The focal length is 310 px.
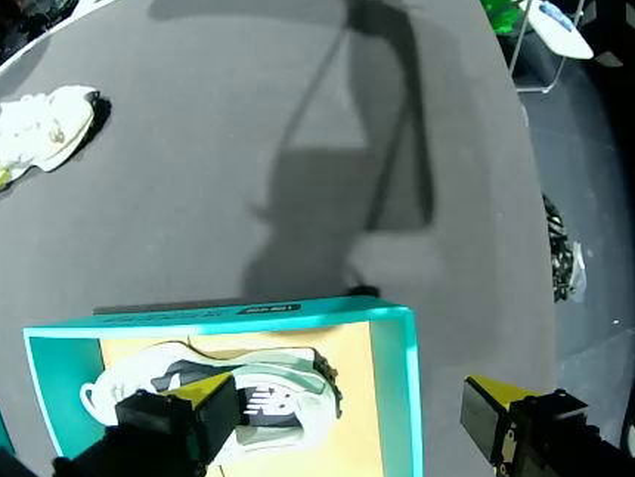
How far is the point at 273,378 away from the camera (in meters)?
0.252

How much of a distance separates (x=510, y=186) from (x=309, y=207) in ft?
0.913

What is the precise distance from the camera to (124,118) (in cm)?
36.9

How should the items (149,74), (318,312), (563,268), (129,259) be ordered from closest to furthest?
(318,312) < (129,259) < (149,74) < (563,268)

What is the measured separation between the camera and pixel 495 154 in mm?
379

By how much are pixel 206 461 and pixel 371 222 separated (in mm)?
315

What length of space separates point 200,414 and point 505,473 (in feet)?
0.296

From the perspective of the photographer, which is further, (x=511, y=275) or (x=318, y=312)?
(x=511, y=275)

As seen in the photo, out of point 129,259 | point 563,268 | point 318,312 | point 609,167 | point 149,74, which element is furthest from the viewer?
point 609,167

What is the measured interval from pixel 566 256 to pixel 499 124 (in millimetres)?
839

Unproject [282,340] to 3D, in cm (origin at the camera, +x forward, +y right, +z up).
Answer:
(33.3, -4.1, -11.2)

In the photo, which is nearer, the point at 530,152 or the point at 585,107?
the point at 530,152

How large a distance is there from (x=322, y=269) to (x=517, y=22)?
2059 mm

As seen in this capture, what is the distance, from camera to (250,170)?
36.4 centimetres

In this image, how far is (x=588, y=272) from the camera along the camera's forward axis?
45.39 inches

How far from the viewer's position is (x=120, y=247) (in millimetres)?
348

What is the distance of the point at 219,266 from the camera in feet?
1.143

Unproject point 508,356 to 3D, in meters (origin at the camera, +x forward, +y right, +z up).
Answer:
(0.344, 0.256, -0.158)

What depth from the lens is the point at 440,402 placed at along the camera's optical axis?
334 millimetres

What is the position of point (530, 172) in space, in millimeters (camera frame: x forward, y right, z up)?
(379, 311, 108)

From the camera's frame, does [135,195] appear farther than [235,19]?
No

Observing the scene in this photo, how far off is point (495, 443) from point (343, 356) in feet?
0.920

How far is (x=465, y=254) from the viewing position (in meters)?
0.359
